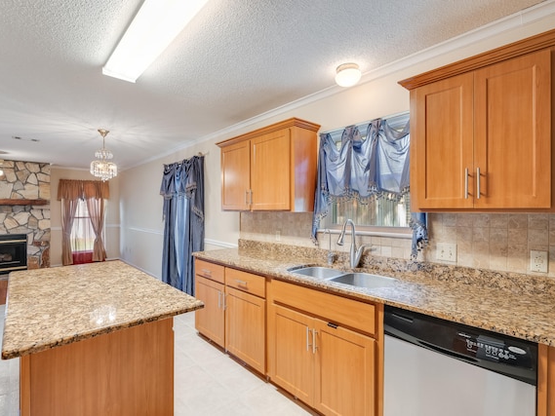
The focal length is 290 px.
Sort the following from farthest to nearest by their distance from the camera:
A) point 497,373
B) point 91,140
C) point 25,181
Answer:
point 25,181 → point 91,140 → point 497,373

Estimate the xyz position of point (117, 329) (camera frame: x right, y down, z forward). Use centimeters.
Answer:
(-65, 50, 118)

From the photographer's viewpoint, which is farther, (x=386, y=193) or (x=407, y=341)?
(x=386, y=193)

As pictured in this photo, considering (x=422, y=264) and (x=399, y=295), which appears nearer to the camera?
(x=399, y=295)

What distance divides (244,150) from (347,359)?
2.04 metres

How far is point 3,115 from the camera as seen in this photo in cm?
309

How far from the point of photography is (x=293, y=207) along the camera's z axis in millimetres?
2438

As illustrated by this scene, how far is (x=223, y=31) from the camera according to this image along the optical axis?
171cm

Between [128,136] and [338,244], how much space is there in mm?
3403

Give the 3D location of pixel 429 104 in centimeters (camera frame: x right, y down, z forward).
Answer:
(86, -59, 165)

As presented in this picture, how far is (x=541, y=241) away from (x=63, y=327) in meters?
2.29

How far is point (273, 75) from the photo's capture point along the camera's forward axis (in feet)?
7.44

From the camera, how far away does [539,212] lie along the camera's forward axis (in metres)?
1.34

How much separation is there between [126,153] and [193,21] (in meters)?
4.22

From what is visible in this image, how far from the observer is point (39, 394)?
1.15 m

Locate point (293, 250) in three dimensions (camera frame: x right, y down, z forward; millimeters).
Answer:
(151, 415, 2805)

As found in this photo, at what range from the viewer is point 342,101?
245cm

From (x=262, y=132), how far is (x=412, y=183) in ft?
4.75

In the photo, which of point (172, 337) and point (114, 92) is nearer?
point (172, 337)

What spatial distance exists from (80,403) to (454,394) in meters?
1.64

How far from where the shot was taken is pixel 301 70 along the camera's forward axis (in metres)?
2.19

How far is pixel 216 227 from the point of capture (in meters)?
3.93

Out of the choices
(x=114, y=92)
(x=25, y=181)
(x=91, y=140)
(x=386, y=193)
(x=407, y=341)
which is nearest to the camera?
(x=407, y=341)
